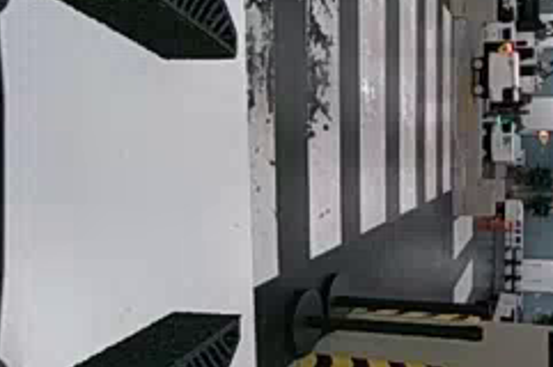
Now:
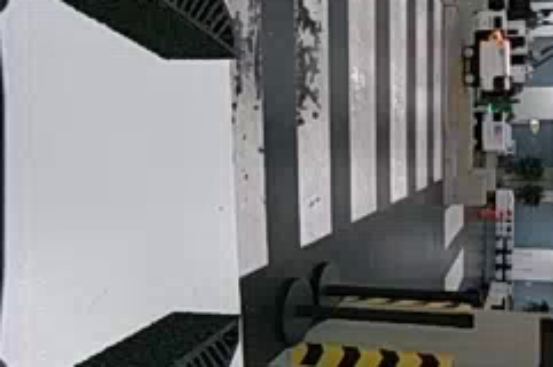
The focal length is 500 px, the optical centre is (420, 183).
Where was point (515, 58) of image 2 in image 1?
[524, 69]
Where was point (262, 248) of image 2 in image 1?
[273, 258]
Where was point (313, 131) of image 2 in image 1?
[323, 143]
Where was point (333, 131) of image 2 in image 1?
[344, 141]
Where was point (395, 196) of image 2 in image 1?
[405, 206]
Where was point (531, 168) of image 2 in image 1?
[540, 179]
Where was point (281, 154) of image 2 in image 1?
[291, 164]
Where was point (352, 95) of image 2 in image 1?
[362, 106]
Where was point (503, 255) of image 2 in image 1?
[512, 266]
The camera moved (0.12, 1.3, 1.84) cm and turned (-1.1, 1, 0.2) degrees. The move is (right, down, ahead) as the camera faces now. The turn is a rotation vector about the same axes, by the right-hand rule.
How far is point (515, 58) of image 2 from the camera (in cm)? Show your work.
In image 1: (524, 69)
Lens distortion: small
Corrected for the turn = (524, 69) rotated by (1.1, -1, -0.2) degrees = (515, 59)
Disparity in y = 59 - 58 = 1 px, too small to triangulate
Estimated depth ≈ 969.8 cm
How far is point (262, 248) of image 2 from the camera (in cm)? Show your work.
In image 1: (273, 258)
Lens distortion: small
Corrected for the turn = (273, 258) rotated by (1.1, -1, -0.2) degrees = (264, 249)
Disparity in x = 264 - 262 = 2 px, too small to triangulate
Estimated depth ≈ 217.3 cm
